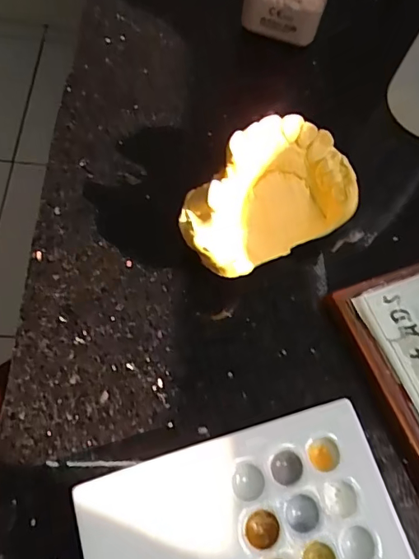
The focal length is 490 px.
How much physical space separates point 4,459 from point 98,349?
44 millimetres

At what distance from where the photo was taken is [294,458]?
0.531 ft

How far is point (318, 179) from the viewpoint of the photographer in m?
0.196

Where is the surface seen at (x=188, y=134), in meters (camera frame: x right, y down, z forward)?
(-0.010, -0.070, 0.235)

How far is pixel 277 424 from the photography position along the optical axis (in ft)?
0.543

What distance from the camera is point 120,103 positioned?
22.8 centimetres

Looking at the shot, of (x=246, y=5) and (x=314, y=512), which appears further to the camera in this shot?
(x=246, y=5)

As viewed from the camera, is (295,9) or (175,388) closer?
(175,388)

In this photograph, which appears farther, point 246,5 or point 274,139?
point 246,5

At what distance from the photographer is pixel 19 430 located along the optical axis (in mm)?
166

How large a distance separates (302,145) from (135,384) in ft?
0.367

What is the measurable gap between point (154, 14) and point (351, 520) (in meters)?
0.250

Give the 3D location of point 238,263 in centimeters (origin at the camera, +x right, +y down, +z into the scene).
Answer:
(1.0, -0.6, 17.4)

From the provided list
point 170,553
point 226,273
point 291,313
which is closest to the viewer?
point 170,553

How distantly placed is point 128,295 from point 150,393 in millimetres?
38

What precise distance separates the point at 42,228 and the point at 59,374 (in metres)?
0.059

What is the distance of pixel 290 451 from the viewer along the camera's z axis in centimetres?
16.3

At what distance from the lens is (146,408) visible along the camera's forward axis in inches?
6.82

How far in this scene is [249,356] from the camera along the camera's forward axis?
0.184 meters

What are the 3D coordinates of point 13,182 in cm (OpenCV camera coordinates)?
(-47.0, -23.5, 120.4)

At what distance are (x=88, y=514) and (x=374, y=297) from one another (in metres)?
0.121

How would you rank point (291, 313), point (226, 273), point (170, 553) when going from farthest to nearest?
point (291, 313) → point (226, 273) → point (170, 553)

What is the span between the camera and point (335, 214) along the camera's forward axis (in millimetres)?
190
